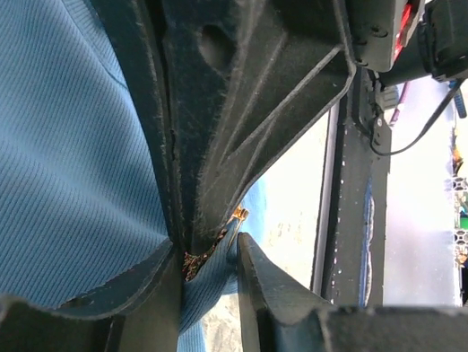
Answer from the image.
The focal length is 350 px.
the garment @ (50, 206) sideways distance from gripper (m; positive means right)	-0.065
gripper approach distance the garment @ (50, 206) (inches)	0.2
